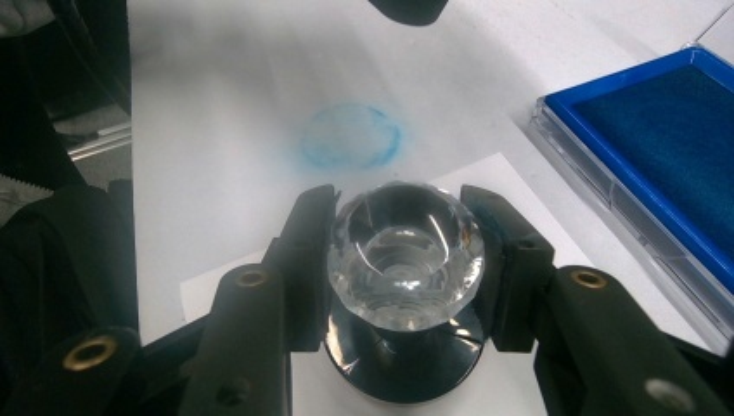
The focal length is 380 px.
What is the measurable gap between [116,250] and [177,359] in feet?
0.651

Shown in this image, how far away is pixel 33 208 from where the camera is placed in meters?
0.241

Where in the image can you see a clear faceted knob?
[404, 248]

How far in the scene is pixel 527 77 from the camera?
0.200 meters

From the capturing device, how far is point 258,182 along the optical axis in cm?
17.3

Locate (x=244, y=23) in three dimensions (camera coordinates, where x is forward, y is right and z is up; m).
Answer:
(0.247, -0.079, 0.122)

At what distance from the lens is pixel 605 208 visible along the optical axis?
15.3 centimetres

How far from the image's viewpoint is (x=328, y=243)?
8.2 centimetres

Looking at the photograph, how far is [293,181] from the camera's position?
17.3cm

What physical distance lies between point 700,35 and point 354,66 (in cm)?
19.5

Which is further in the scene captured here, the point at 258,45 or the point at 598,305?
the point at 258,45

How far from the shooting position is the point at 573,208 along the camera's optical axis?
15.4 cm

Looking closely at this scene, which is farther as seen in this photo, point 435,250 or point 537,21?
point 537,21

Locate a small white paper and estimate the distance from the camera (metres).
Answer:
(494, 177), 0.166 metres

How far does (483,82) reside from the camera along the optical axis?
20.0 centimetres

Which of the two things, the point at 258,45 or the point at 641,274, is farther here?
the point at 258,45

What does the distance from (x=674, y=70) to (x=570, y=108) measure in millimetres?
58

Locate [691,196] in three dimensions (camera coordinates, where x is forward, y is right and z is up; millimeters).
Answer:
(137, 120, 5)
